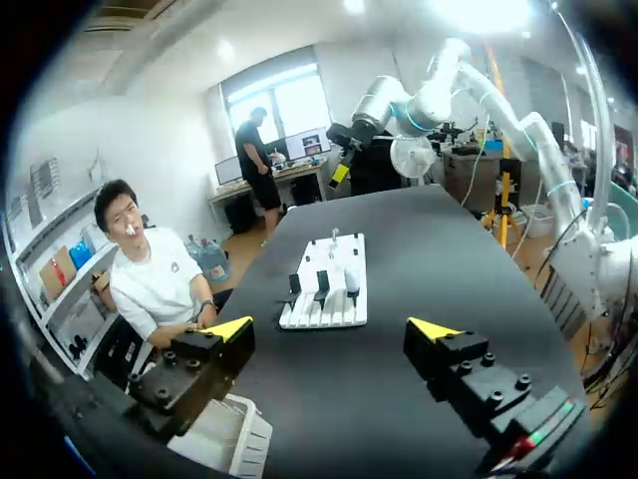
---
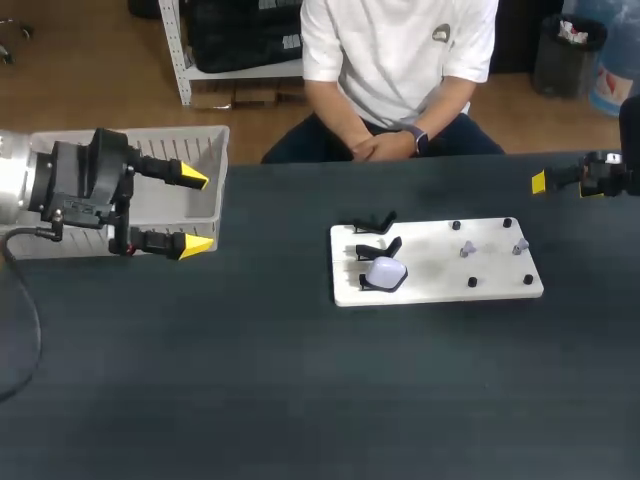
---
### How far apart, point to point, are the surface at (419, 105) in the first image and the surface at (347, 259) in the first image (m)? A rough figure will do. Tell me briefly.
Straight line: 0.4 m.

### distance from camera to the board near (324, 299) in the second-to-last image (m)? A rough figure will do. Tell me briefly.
Maybe 0.4 m.

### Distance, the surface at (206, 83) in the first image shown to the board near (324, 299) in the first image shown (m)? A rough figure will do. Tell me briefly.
Roughly 3.6 m.

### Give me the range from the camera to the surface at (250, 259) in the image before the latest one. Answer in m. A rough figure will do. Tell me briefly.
Approximately 2.2 m.

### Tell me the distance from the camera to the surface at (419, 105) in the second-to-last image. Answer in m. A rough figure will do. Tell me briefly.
Its depth is about 0.4 m.

